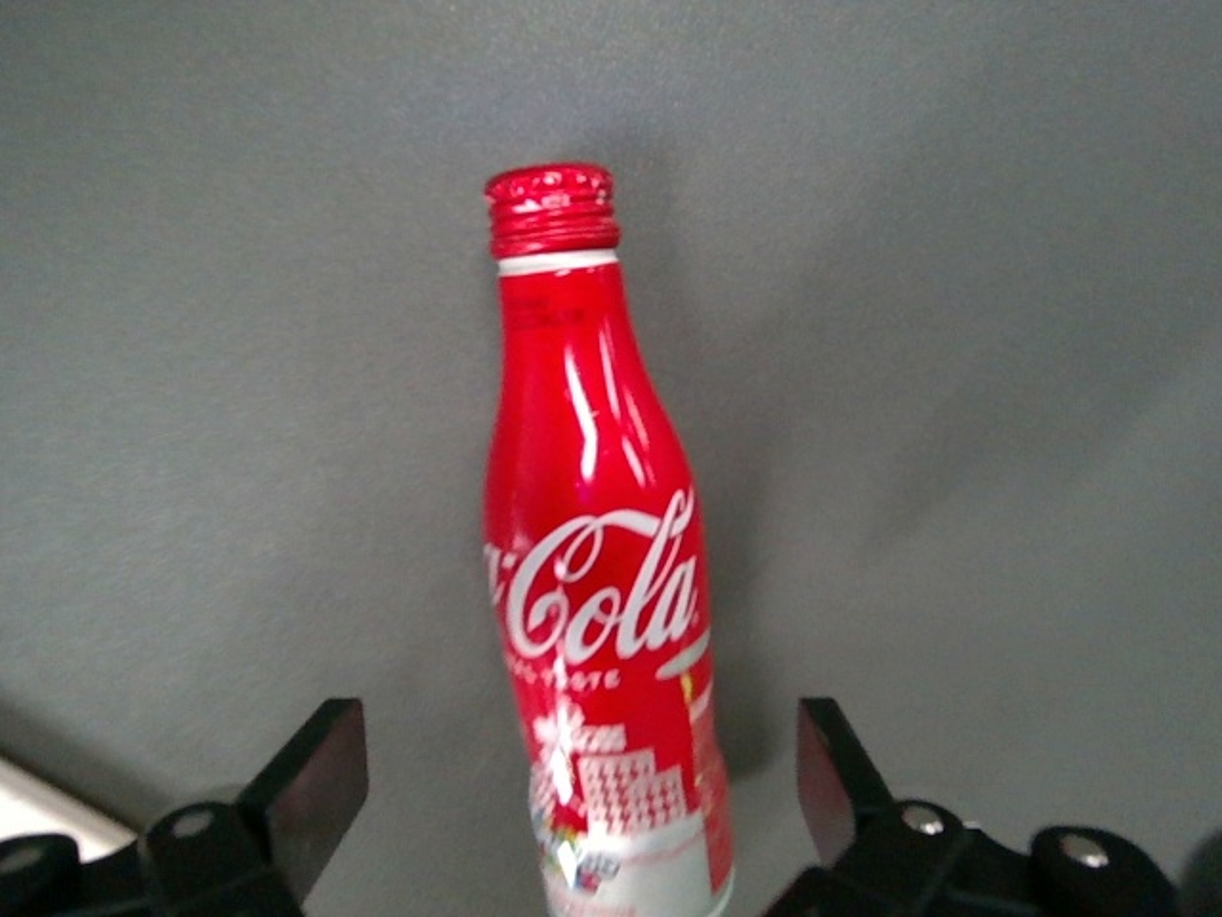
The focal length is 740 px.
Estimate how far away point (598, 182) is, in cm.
15.0
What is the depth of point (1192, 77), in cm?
18.7
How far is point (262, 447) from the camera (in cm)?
18.7
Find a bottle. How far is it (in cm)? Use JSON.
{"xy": [592, 574], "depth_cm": 14.5}
